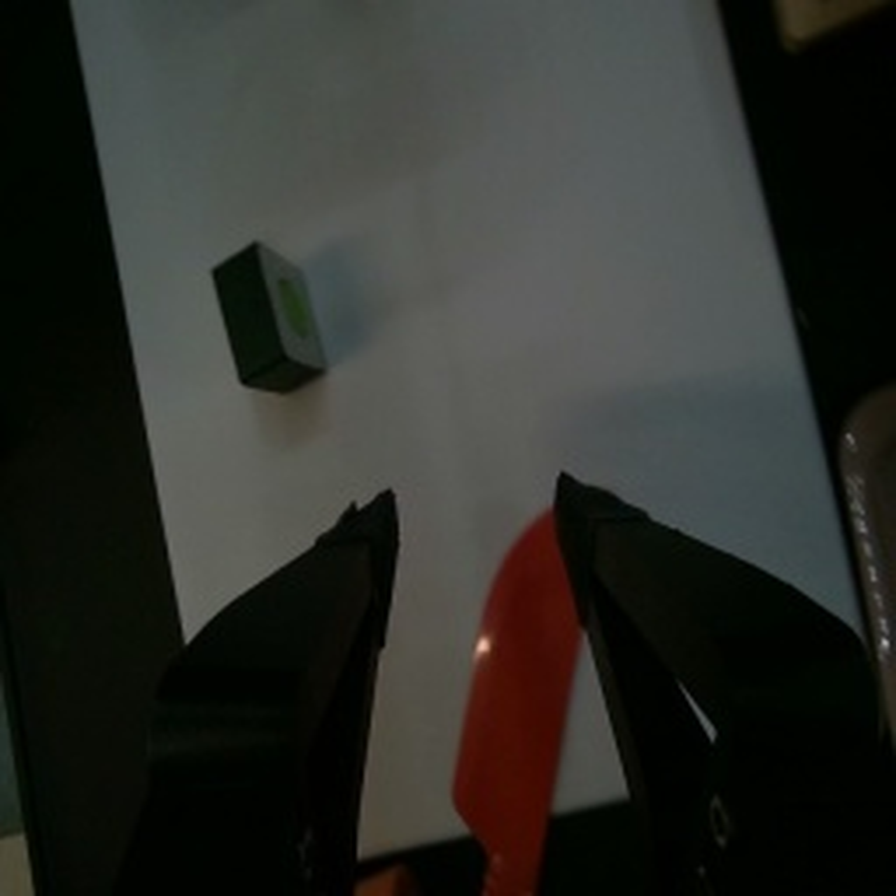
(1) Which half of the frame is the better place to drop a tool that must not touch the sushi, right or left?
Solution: Right.
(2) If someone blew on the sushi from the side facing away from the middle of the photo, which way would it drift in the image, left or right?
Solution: Right.
